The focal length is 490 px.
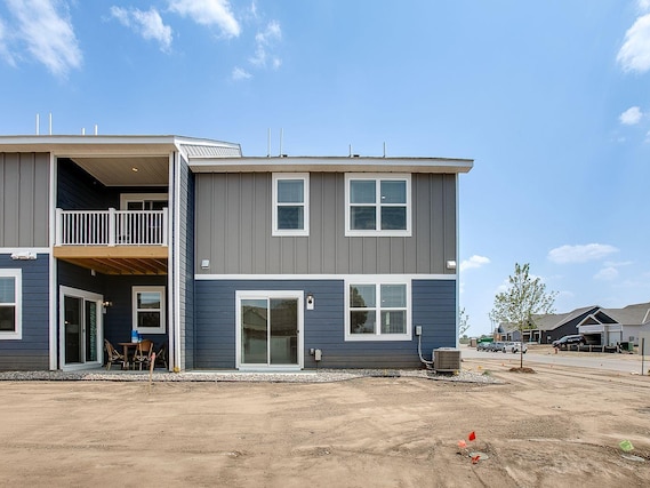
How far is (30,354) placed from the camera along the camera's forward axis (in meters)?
11.9

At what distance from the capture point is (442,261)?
43.9 feet

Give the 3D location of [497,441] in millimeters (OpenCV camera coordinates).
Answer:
(2195, 2513, 6237)

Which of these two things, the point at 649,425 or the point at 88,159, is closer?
the point at 649,425

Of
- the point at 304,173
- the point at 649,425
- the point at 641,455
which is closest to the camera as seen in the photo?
the point at 641,455

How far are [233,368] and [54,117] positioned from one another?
27.9 feet

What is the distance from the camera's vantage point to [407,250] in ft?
43.8

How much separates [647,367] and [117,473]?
79.9 feet

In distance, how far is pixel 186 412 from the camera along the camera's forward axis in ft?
26.4

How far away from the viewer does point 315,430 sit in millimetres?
6884

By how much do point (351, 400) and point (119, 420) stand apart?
13.2ft

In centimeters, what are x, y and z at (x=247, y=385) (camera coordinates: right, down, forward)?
(-173, 317, 1099)

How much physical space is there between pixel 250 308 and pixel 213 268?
4.84 ft

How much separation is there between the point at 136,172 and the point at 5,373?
234 inches

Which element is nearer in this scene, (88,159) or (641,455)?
(641,455)

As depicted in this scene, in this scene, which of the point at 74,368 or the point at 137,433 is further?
the point at 74,368

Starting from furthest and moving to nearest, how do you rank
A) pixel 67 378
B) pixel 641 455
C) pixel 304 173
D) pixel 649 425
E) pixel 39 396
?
pixel 304 173, pixel 67 378, pixel 39 396, pixel 649 425, pixel 641 455

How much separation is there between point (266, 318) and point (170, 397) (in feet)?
13.4

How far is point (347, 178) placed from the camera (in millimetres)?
13473

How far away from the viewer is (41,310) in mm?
11917

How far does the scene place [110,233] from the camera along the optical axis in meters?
12.2

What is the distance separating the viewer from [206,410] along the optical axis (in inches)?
321

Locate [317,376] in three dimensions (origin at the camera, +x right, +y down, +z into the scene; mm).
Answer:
(-190, 3196, 11853)
